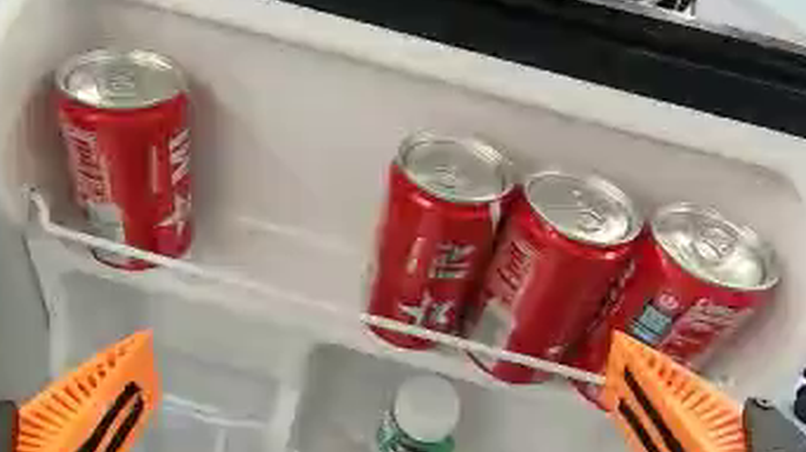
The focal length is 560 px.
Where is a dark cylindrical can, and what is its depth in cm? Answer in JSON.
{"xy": [121, 102], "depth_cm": 24.8}
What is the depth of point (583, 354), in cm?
28.4
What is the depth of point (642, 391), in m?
0.16
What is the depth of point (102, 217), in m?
0.28
